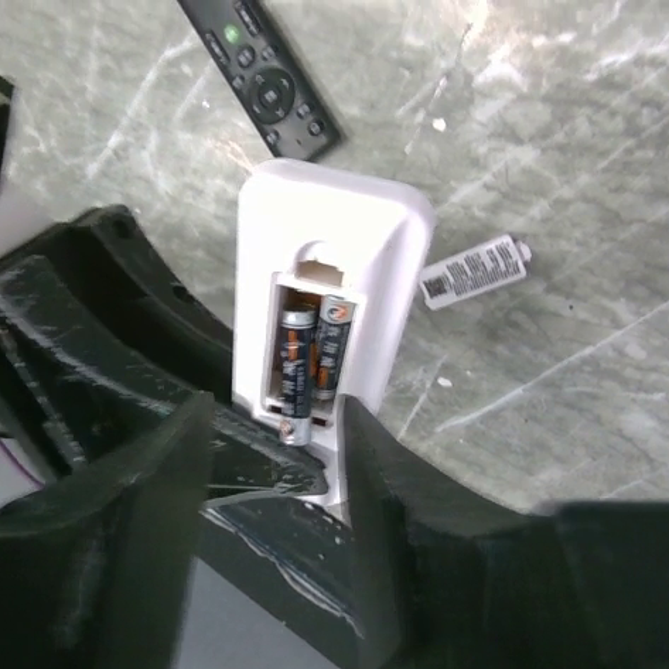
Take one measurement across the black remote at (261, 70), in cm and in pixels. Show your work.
Physical size ≈ 3.8 cm
Edge pixels: (232, 89), (290, 52)
Size in the image = √((290 − 232)² + (89 − 52)²) = 69 px
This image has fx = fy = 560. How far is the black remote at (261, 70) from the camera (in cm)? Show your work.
Depth = focal length × physical size ÷ size in the image = 560 × 3.8 ÷ 69 = 30.8 cm
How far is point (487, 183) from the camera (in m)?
0.283
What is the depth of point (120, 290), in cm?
20.5
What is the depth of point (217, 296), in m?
0.378
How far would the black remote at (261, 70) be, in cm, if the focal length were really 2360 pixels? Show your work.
Depth = focal length × physical size ÷ size in the image = 2360 × 3.8 ÷ 69 = 130.0 cm
